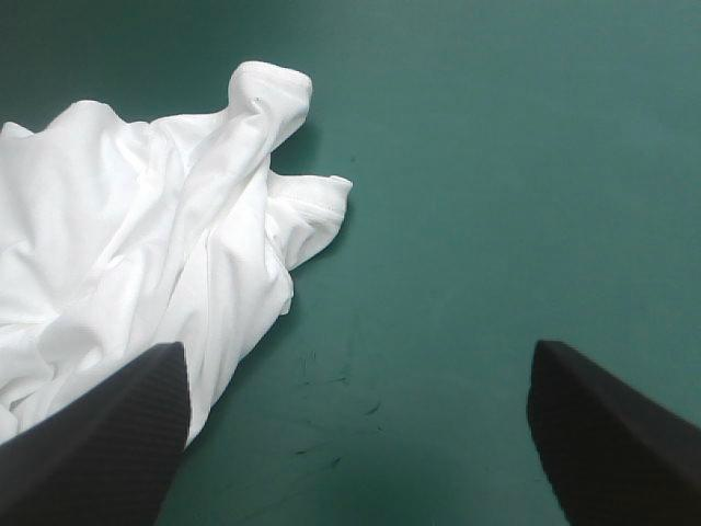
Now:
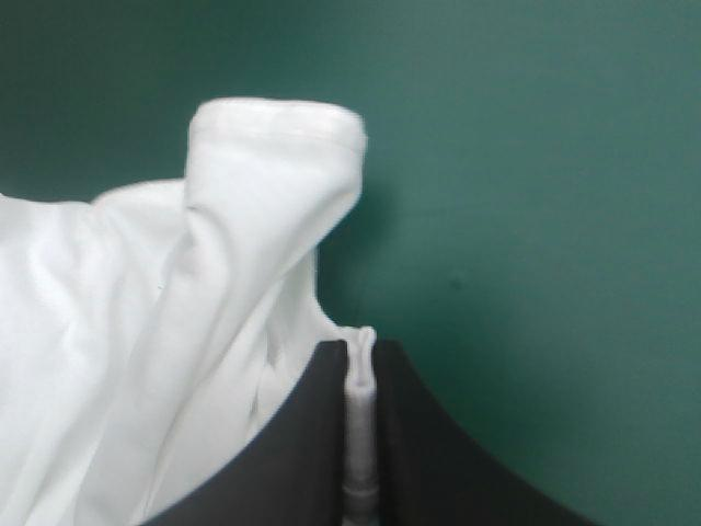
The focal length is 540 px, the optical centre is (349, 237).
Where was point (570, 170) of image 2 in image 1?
[413, 104]
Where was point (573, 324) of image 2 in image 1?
[414, 177]
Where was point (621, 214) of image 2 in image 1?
[438, 125]
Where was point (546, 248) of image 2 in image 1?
[401, 140]
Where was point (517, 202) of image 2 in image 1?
[387, 118]
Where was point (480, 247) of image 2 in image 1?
[368, 140]
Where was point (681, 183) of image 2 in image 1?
[466, 111]
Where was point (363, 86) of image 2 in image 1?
[308, 61]
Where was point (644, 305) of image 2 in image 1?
[449, 167]
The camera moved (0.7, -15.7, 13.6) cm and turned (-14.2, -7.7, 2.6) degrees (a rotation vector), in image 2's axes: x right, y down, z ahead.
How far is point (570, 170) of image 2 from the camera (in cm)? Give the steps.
Match in image 1: (413, 104)
Lens distortion: small
With the camera's turn undone = (413, 104) rotated by (14.2, 7.7, -2.6) degrees = (489, -62)
Shift in y = -62 − 170 = -232 px
Pixels from centre = -62 − 237 = -299 px
Depth = (focal length × move down − pixels from centre × move ahead) ÷ shift = (540 × (-15.7) − (-299) × 13.6) ÷ (-232) = (-8478 − (-4066.4)) ÷ (-232) = -4411.6 ÷ (-232) = 19.0 cm
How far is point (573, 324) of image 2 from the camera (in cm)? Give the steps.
Match in image 1: (414, 177)
Lens distortion: small
With the camera's turn undone = (414, 177) rotated by (14.2, 7.7, -2.6) degrees = (490, 26)
Shift in y = 26 − 324 = -298 px
Pixels from centre = 26 − 237 = -211 px
Depth = (focal length × move down − pixels from centre × move ahead) ÷ shift = (540 × (-15.7) − (-211) × 13.6) ÷ (-298) = (-8478 − (-2869.6)) ÷ (-298) = -5608.4 ÷ (-298) = 18.8 cm
